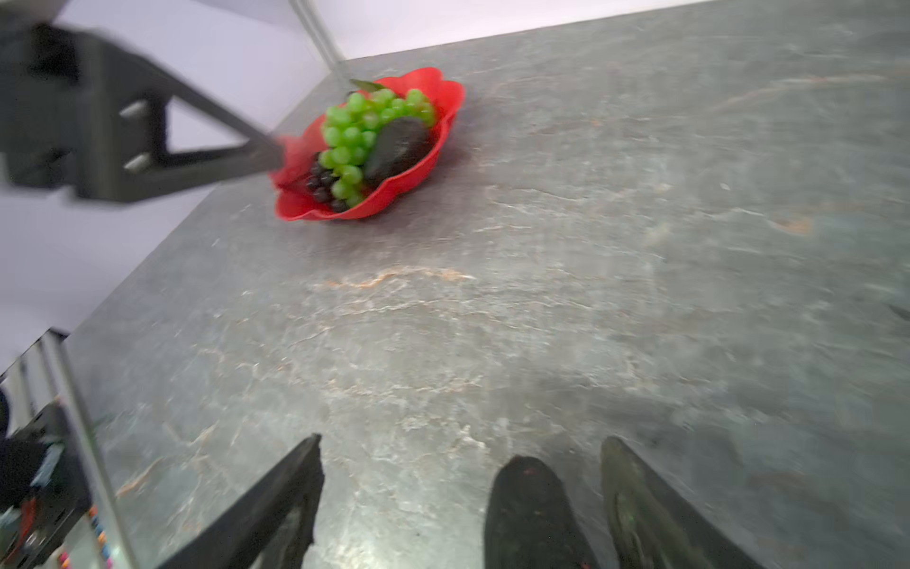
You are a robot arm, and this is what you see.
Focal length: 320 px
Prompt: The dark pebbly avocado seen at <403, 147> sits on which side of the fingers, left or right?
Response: Left

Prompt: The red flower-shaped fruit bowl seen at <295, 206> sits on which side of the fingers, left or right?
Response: Left

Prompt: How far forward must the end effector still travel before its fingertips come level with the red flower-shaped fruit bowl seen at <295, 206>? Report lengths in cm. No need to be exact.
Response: Approx. 31cm

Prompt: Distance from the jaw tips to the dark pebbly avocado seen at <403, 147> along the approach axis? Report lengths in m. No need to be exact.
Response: Approx. 0.29m

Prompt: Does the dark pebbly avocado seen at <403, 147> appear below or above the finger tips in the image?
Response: Above

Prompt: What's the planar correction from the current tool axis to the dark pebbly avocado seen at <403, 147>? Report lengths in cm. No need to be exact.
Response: Left by 5cm, up by 5cm

